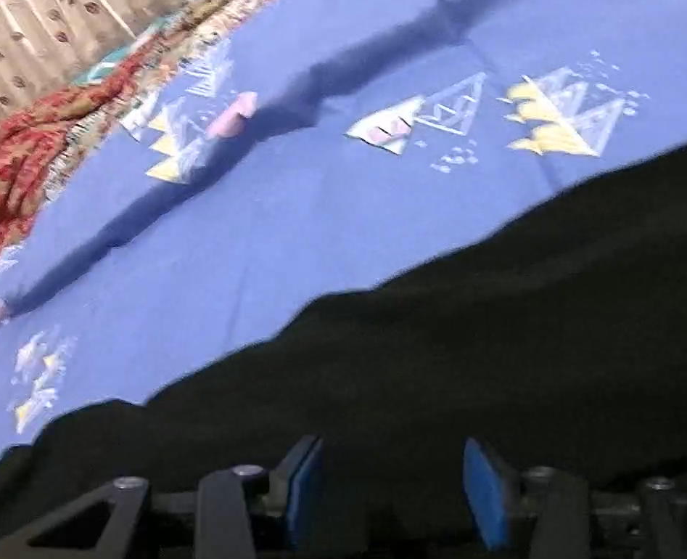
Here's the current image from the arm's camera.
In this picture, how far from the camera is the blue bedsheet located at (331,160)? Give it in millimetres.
445
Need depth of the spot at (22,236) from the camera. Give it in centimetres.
90.8
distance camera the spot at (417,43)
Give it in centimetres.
51.7
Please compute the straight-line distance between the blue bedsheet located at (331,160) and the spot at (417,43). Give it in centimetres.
18.0
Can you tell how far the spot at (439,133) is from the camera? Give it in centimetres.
37.1
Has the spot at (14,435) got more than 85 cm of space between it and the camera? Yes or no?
no
